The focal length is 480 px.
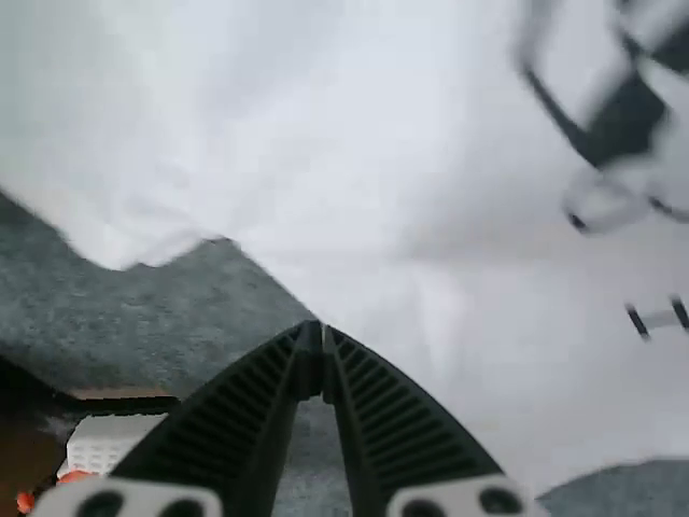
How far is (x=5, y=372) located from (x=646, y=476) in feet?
1.062

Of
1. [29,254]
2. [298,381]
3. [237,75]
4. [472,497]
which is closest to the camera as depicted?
[472,497]

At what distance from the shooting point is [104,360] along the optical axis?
234 millimetres

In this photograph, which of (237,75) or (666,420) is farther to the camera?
(666,420)

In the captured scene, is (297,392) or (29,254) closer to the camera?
(297,392)

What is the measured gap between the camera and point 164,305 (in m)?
0.208

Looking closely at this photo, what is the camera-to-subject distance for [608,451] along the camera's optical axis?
23.1 centimetres

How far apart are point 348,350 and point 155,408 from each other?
0.169 metres

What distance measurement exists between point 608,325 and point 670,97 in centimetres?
8.8

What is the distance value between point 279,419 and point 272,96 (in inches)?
3.86

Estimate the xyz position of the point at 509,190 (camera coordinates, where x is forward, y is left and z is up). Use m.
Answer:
(0.161, -0.051, 0.023)

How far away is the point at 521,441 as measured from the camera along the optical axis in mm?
233

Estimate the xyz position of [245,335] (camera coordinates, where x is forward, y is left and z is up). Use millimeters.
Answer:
(214, 48, -34)

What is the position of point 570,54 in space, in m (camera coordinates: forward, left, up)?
(0.135, -0.059, 0.057)

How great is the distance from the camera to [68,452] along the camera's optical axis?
255 mm

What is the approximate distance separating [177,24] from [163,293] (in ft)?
0.353

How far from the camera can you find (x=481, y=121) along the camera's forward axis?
149 mm

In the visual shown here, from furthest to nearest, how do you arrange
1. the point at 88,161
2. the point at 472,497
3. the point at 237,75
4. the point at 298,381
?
1. the point at 88,161
2. the point at 237,75
3. the point at 298,381
4. the point at 472,497

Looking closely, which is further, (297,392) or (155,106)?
(155,106)

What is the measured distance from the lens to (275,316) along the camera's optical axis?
20.5cm

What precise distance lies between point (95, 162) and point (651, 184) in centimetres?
18.6

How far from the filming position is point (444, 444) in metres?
0.090

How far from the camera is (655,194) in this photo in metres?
0.156
